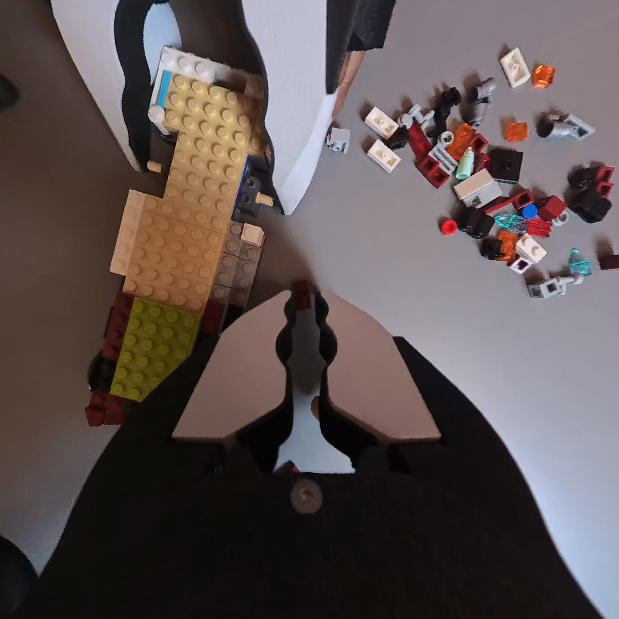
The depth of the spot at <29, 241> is 14.2 centimeters.
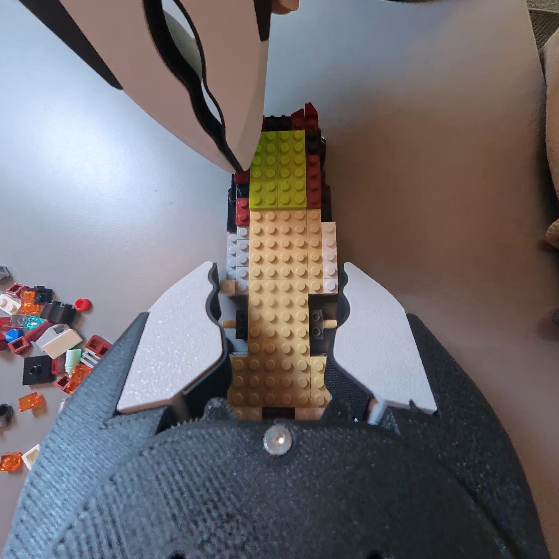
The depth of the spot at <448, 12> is 17.5 centimeters.
